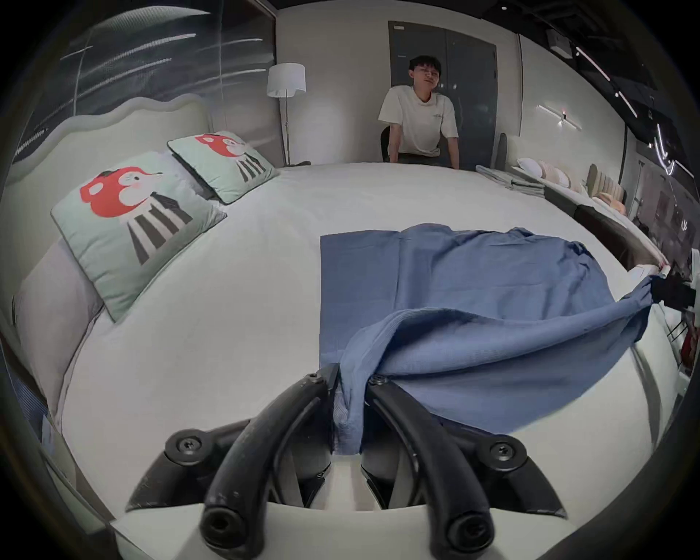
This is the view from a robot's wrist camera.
Judge whether the spot at (405, 364) lies more than 7 cm away from the camera. Answer yes or no.
Yes.
does the spot at (295, 280) sit closer to the lens than the spot at (456, 155) does
Answer yes or no.
Yes.
Between the spot at (433, 292) and the spot at (399, 204), which is nearer the lens?
spot at (433, 292)
Ranking the spot at (338, 98) and the spot at (288, 198) by distance from the camera, which comes out farther?
spot at (338, 98)
If you stretched a string from the spot at (288, 198) straight to the spot at (399, 204), how long would it be (centimeters)? Number only.
32.7
Distance, the spot at (295, 280) to the spot at (456, 155) (centimeters)? Number only.
130.9
